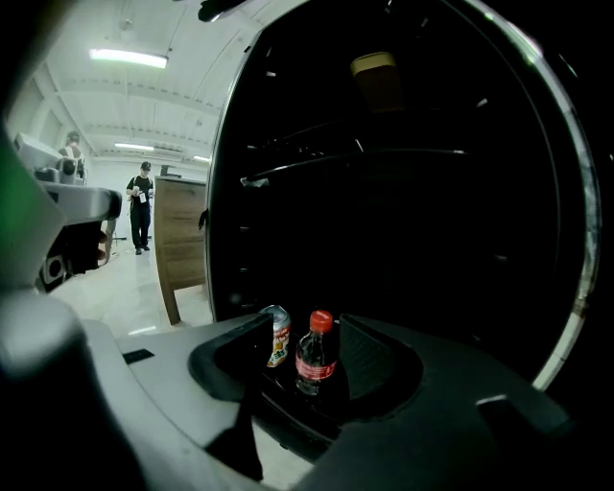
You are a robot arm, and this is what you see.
How far is it from the wooden cabinet at (182, 241) over to the drink can at (277, 337)?
=> About 71.7 centimeters
need distance pixel (192, 149) to pixel (180, 193)
=> About 484.7 centimeters
Tell me the distance from the viewpoint to the wooden cabinet at (182, 241).
=> About 59.7 centimeters
Can you tell if the drink can at (277, 337) is closer to the camera than pixel (189, 295)? Write 1 for yes and 0 for no.
=> 1
Report the depth value at pixel (192, 149).
=> About 331.1 centimeters
Distance between pixel (208, 320) and pixel (186, 144) please
=> About 506.2 centimeters
How far from the camera would you say pixel (199, 235) is?
=> About 66.6 centimeters
